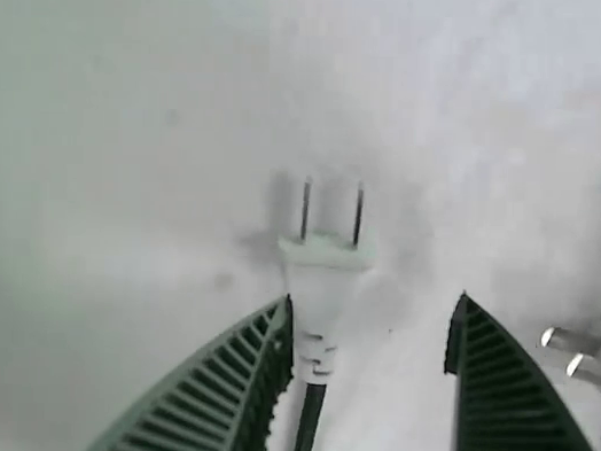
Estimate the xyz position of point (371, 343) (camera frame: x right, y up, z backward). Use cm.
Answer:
(1.9, -3.2, -14.2)

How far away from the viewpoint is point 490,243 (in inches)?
5.10

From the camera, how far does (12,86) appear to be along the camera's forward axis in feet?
0.398

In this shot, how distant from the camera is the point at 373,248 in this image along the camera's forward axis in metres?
0.132

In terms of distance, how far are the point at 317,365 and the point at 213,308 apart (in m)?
0.031

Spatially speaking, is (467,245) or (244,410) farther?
(467,245)

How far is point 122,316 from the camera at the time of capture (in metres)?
0.141

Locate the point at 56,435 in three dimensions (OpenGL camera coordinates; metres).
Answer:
(-0.071, -0.061, -0.157)

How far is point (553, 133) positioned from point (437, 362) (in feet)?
0.219

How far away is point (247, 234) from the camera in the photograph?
13.2 cm

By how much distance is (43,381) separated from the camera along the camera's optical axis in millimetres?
151

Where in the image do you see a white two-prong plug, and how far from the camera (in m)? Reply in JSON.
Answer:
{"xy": [327, 246], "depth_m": 0.130}

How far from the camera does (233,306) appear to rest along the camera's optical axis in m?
0.139

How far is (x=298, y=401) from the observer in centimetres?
14.9

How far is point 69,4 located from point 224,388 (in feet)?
0.288

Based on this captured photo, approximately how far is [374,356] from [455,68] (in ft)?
0.256

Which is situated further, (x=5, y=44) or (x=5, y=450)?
(x=5, y=450)
